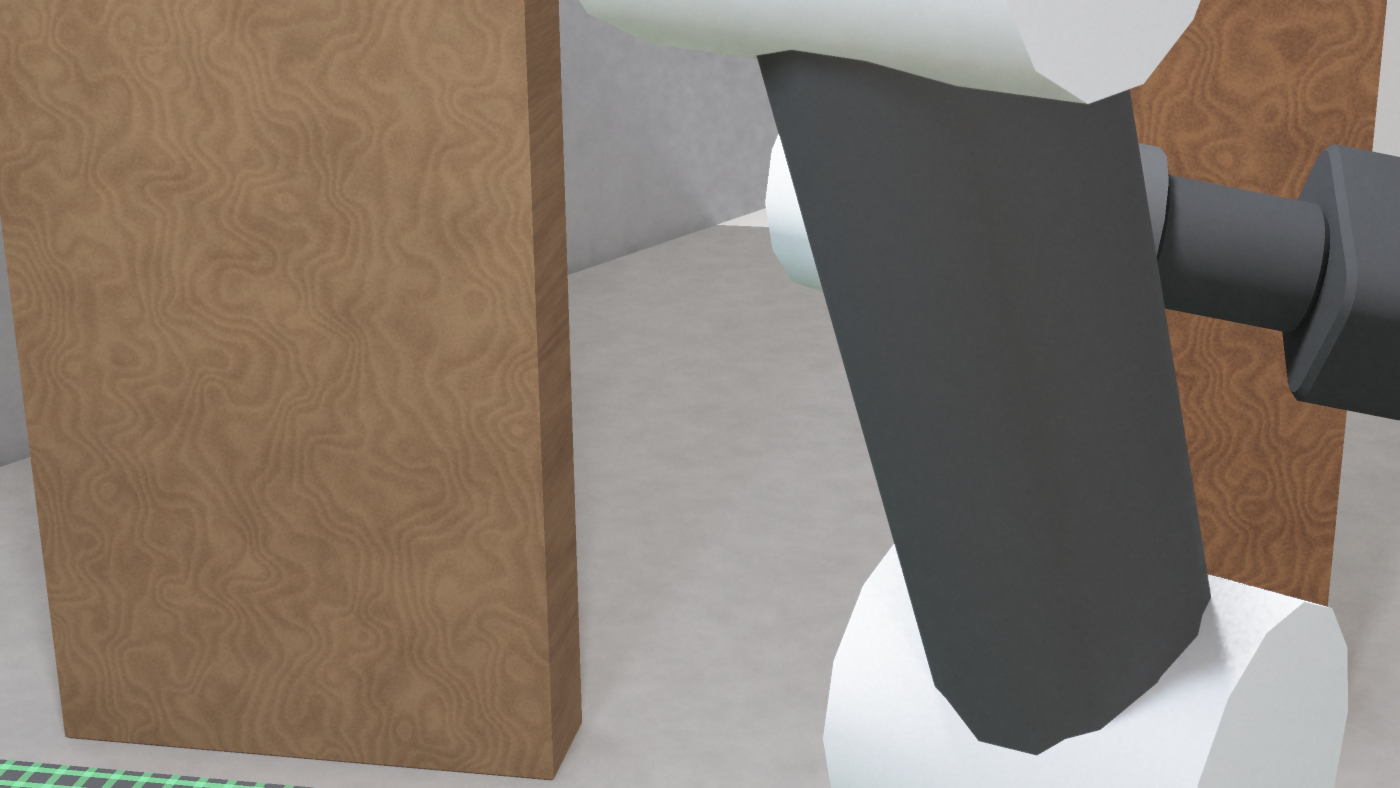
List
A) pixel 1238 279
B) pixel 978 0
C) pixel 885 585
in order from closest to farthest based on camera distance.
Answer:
1. pixel 978 0
2. pixel 885 585
3. pixel 1238 279

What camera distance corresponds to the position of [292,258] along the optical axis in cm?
220.9

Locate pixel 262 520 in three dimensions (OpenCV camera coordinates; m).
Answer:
(-0.479, 0.138, 2.320)

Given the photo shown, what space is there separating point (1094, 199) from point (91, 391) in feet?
6.830

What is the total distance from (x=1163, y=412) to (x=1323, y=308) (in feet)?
1.074

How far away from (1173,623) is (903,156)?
0.128 meters

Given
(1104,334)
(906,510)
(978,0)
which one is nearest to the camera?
(978,0)

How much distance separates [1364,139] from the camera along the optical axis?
2.136m

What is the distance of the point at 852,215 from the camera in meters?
0.356

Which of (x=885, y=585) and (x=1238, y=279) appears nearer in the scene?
(x=885, y=585)

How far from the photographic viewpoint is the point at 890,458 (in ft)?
1.303

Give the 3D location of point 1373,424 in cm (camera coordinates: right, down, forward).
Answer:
(108.0, 4.9, 340.2)

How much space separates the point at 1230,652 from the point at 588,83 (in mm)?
3831

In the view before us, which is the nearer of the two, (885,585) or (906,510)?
(906,510)

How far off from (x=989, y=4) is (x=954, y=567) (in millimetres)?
139

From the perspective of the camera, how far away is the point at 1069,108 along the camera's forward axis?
1.127 feet

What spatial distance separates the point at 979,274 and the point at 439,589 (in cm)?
199.4

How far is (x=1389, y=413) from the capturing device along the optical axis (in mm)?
706

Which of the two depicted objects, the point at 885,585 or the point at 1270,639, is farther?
the point at 885,585

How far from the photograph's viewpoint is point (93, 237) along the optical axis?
224.4 centimetres

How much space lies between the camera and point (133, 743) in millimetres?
2454

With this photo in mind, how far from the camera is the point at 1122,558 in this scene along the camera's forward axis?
0.400 m

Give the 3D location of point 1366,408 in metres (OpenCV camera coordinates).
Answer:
(0.222, 0.005, 0.706)
